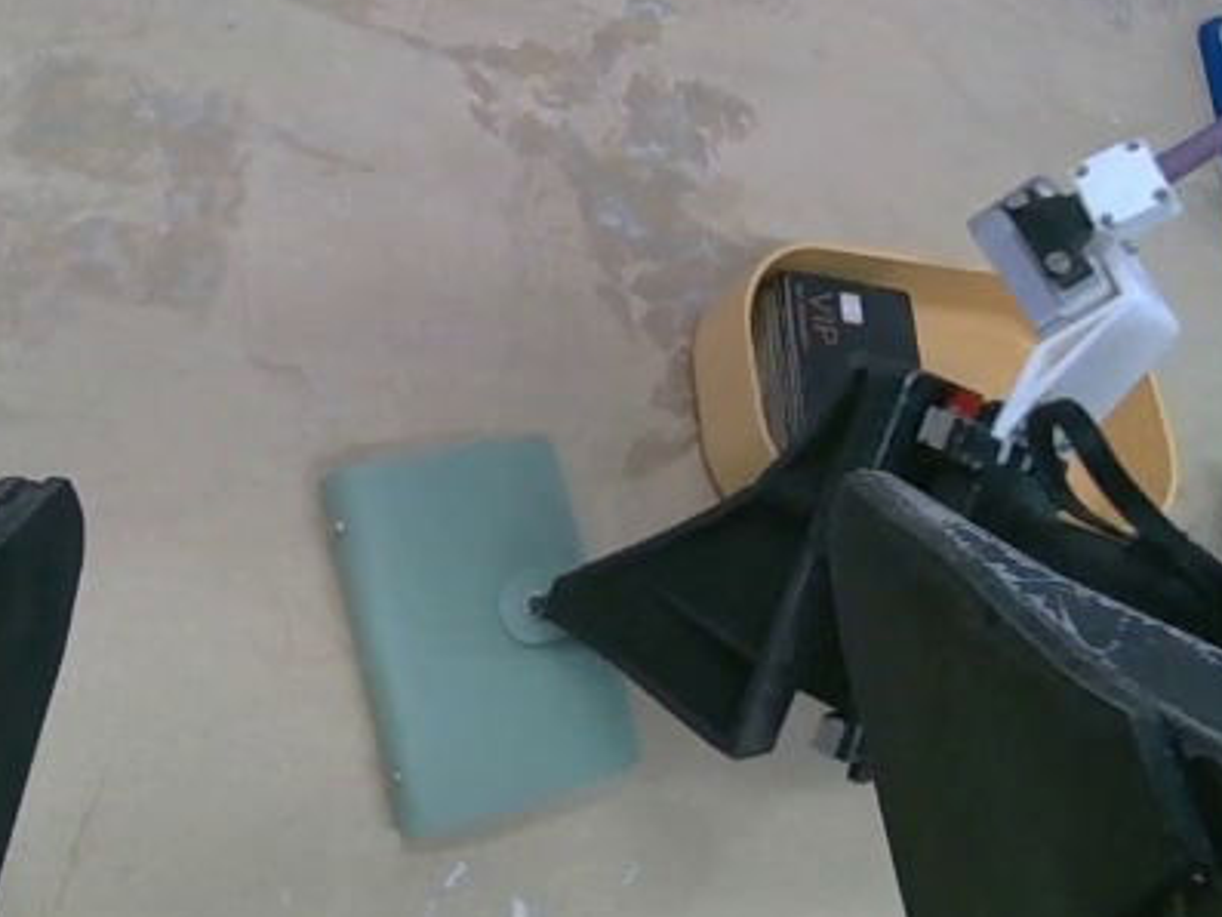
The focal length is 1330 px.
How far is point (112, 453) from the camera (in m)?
0.378
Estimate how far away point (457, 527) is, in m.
0.396
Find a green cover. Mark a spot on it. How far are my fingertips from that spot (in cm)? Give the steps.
Where the fingertips would meet: pixel (449, 507), depth ≈ 14.8 cm
Green cover: pixel (503, 718), depth ≈ 38.3 cm
Forward = object depth - fingertip depth = 38.3 - 14.8 = 23.5 cm
Right of the fingertips ≈ 0.3 cm
Down from the fingertips ≈ 10.1 cm
Straight-line distance = √(forward² + right² + down²) = √(23.5² + 0.3² + 10.1²) = 25.6 cm
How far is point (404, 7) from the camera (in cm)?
48.5
